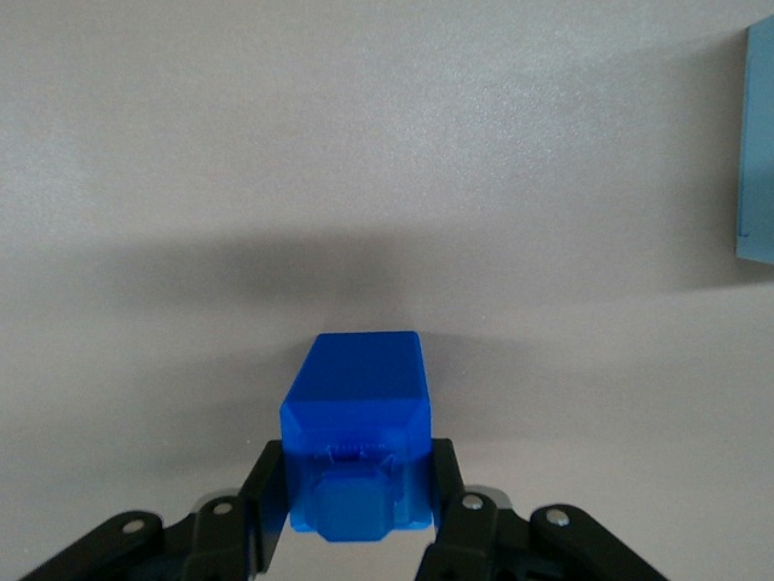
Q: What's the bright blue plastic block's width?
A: 45 mm
